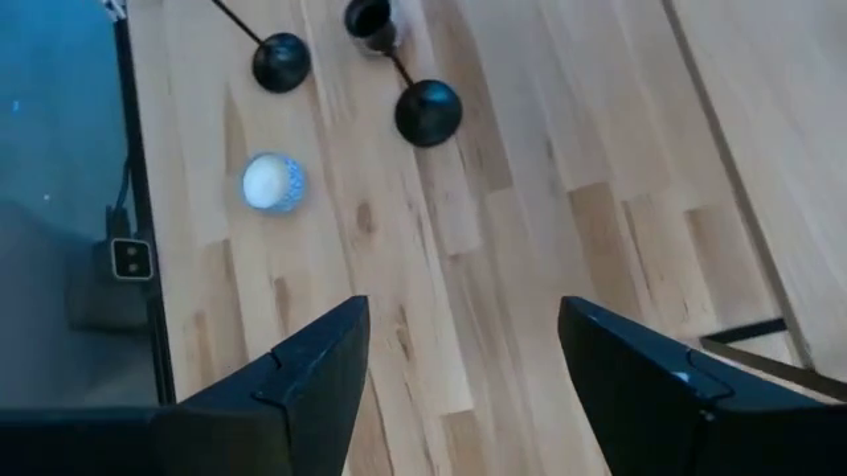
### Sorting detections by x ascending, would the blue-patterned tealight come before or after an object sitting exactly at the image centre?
before

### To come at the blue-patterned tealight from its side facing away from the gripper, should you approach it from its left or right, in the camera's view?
left

